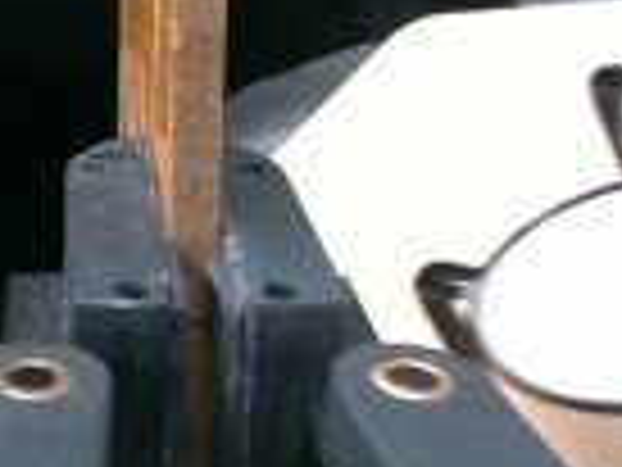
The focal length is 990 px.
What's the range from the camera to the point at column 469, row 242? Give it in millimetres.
478 millimetres

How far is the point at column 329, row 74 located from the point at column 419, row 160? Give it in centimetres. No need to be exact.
129 centimetres

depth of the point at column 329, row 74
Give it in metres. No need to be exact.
1.82 metres

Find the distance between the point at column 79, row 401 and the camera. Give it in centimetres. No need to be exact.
7 centimetres

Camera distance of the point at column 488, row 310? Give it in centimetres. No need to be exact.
29 centimetres

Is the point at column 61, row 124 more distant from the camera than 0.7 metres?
Yes

